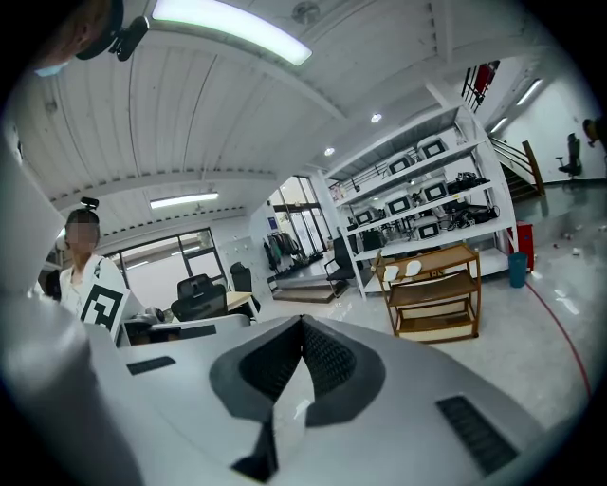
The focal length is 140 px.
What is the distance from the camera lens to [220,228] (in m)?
3.837

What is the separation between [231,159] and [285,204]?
396.3cm

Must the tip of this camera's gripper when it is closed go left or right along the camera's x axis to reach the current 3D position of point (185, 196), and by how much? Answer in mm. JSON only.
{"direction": "left", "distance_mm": 1886}

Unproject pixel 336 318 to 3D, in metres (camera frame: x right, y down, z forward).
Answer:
(0.456, 0.951, 1.778)

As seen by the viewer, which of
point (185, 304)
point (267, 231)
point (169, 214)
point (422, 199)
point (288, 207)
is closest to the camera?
point (185, 304)

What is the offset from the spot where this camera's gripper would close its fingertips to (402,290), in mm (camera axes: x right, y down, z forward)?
(816, 298, 887)

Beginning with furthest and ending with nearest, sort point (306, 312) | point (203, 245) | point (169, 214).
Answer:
point (203, 245)
point (169, 214)
point (306, 312)

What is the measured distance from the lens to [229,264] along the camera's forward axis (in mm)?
3371

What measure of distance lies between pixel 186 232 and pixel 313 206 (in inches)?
224.86

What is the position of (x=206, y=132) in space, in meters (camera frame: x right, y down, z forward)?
(-1.211, -1.454, 1.326)

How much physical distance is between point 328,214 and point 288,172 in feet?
16.686

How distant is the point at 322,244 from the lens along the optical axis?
712.0cm

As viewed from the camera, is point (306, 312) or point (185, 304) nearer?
point (185, 304)

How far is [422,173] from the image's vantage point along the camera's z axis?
1.426 meters

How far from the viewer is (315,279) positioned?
10.713 feet

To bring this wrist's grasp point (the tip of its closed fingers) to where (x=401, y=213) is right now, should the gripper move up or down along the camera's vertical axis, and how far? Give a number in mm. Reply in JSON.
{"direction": "up", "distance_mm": 422}

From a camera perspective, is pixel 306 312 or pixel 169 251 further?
pixel 169 251

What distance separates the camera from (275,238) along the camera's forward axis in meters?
4.490

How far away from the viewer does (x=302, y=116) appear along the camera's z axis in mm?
1674

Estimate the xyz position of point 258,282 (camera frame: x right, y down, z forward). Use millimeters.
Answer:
(-1188, 958, 3765)

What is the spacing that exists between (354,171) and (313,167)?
18.772ft

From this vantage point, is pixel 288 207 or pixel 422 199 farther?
pixel 288 207

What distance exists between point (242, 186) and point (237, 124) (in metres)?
1.756

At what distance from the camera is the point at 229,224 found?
4021mm

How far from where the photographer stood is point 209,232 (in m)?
3.749

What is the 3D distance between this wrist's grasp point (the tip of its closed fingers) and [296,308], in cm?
264.2

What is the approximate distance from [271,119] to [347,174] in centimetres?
134.5
